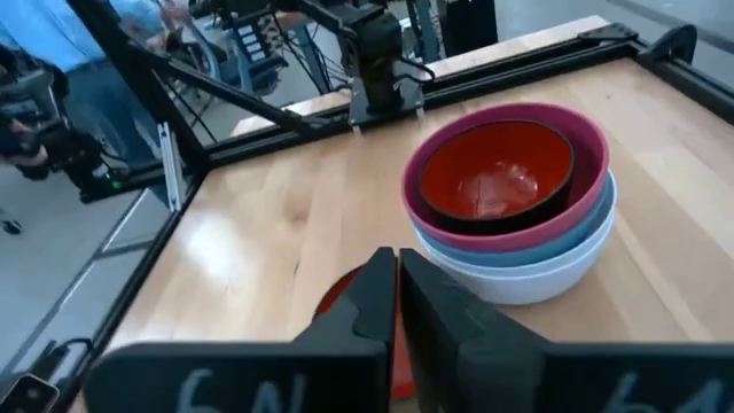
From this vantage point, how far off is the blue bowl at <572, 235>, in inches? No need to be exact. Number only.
9
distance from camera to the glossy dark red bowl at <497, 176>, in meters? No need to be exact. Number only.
0.33
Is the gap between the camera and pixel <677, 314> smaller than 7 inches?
nope
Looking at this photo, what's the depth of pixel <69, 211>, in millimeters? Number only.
2907
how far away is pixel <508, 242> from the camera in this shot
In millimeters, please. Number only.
232
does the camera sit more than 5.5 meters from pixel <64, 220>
nope
